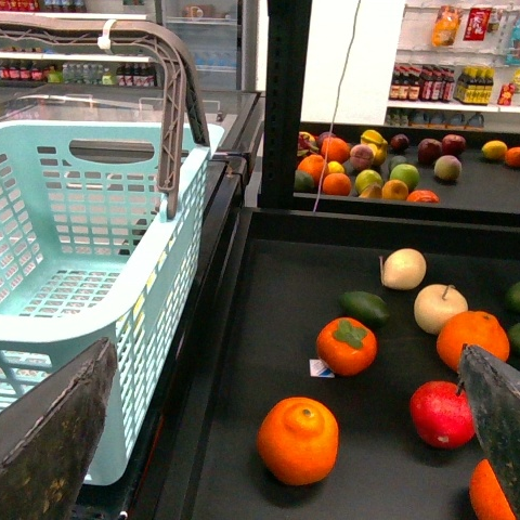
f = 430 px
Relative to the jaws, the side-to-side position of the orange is 4 cm to the right.
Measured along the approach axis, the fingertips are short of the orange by 22 cm.
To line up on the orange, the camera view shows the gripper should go down.
